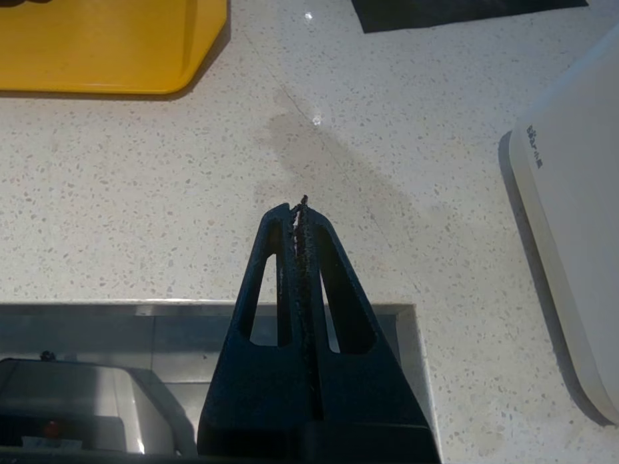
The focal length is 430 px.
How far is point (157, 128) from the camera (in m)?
0.351
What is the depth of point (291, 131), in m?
0.358
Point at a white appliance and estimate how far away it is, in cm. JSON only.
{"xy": [592, 149], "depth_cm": 26.2}
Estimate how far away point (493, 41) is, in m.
0.414
